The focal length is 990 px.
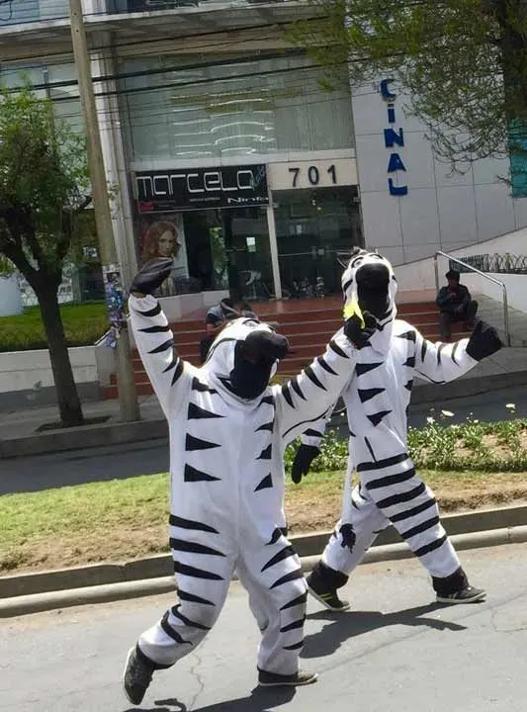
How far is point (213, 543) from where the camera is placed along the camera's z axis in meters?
4.24

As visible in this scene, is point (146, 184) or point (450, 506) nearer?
point (450, 506)

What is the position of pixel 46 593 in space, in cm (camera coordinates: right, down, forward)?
(-135, 148, 615)

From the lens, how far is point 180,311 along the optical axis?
22047 mm

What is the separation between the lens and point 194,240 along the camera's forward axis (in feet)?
80.3

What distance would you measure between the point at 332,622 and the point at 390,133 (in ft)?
66.1

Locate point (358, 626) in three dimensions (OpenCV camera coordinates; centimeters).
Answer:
(51, 146, 532)

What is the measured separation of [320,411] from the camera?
4527 mm

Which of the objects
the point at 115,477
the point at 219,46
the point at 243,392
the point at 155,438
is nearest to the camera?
the point at 243,392

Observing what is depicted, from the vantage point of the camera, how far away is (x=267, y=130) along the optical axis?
24.3 m

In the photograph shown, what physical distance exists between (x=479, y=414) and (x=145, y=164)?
532 inches

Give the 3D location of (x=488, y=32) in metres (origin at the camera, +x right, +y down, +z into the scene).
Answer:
(3.13, -4.50, 13.69)

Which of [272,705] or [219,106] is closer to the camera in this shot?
[272,705]

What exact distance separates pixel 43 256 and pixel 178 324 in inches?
215

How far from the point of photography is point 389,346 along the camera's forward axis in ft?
17.7

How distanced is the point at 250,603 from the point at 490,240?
60.5ft

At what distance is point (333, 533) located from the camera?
5.65 m

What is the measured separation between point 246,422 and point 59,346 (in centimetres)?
1106

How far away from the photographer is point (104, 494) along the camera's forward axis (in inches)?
318

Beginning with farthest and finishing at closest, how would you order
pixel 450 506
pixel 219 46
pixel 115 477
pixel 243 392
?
pixel 219 46
pixel 115 477
pixel 450 506
pixel 243 392

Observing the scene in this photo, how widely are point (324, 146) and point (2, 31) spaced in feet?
26.5

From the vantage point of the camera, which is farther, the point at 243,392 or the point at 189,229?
the point at 189,229

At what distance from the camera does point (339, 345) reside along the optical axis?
4344 mm
